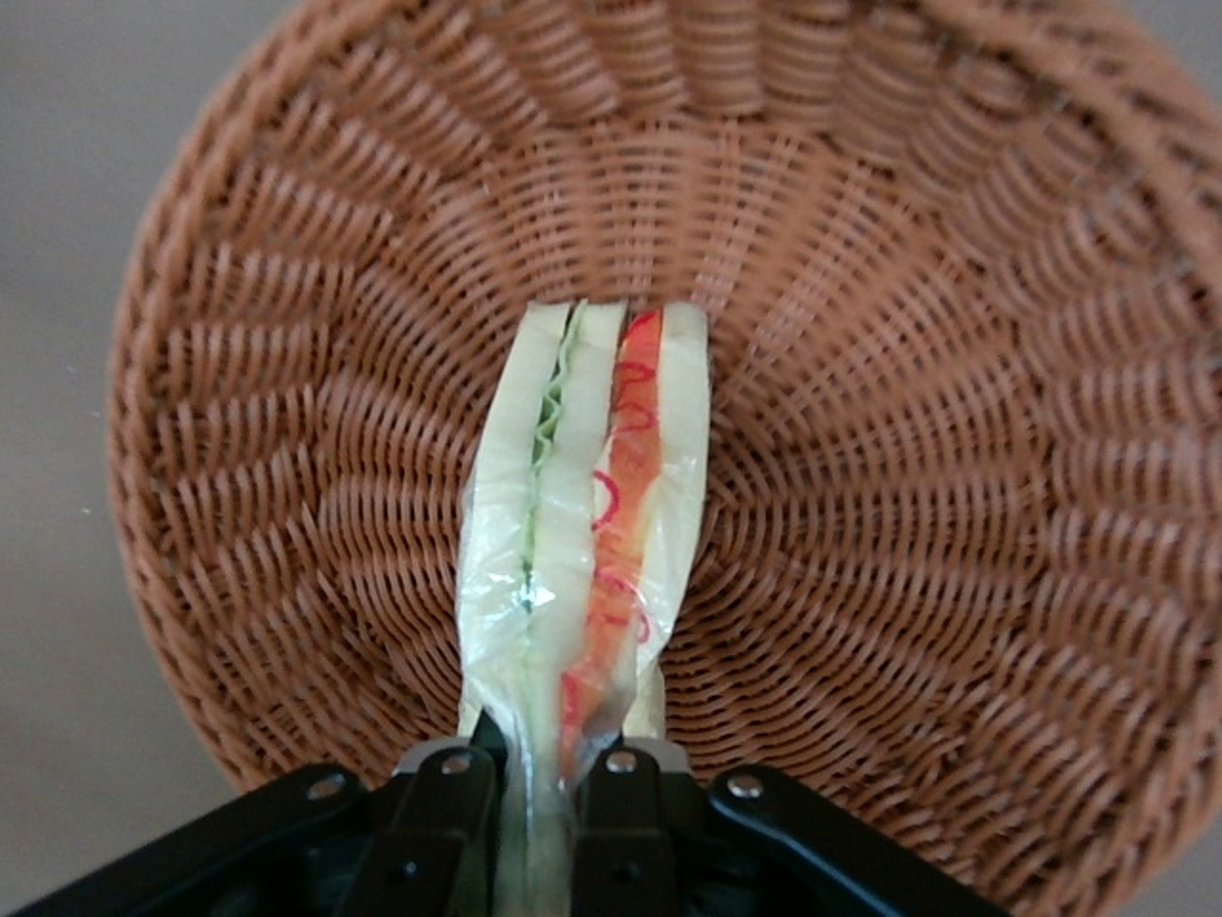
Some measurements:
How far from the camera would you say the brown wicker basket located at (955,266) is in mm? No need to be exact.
It's about 192 mm away.

